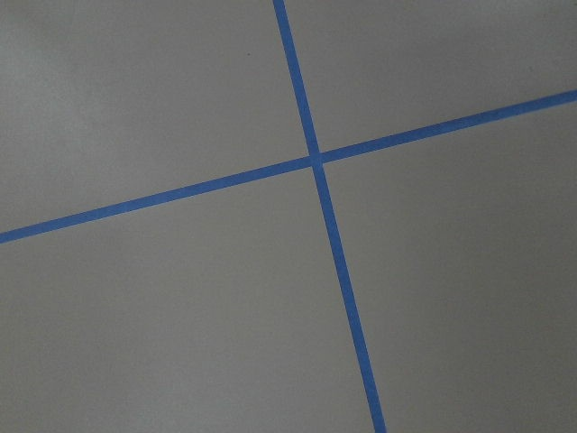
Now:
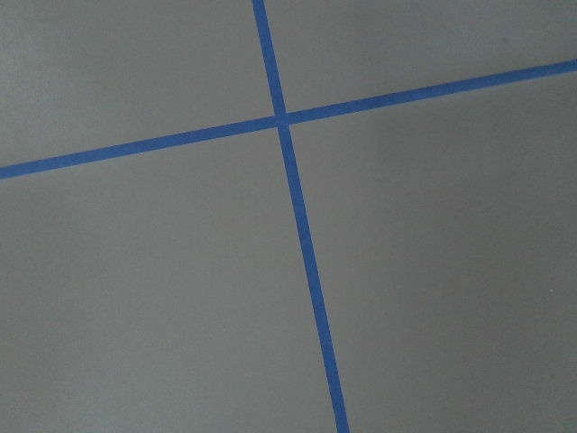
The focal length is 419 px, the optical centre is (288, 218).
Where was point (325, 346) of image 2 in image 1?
[365, 370]
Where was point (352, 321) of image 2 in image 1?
[390, 346]
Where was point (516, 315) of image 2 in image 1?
[556, 339]
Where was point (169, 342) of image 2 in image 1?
[222, 366]
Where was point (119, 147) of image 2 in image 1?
[173, 192]
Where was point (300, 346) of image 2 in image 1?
[342, 370]
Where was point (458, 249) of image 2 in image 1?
[493, 275]
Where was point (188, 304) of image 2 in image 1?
[238, 331]
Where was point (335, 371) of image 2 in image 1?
[376, 394]
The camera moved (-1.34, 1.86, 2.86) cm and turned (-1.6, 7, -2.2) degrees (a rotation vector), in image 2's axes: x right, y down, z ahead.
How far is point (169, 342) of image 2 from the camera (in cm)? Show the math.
Match in image 1: (222, 366)
Lens distortion: small
Corrected for the turn = (222, 366) rotated by (1.6, -7, 2.2) degrees = (164, 353)
Parallax in y = 353 - 342 = 11 px
Pixels from centre = 353 - 218 = 135 px
Depth = (focal length * move down - pixels from centre * move ahead) / parallax = (419 * 1.86 - 135 * 2.86) / 11 = (779.34 - 386.1) / 11 = 393.24 / 11 = 35.7 cm
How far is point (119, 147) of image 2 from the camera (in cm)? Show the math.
Match in image 1: (173, 192)
Lens distortion: small
Corrected for the turn = (173, 192) rotated by (1.6, -7, 2.2) degrees = (117, 173)
Parallax in y = 173 - 147 = 26 px
Pixels from centre = 173 - 218 = -45 px
Depth = (focal length * move down - pixels from centre * move ahead) / parallax = (419 * 1.86 - (-45) * 2.86) / 26 = (779.34 - (-128.7)) / 26 = 908.04 / 26 = 34.9 cm
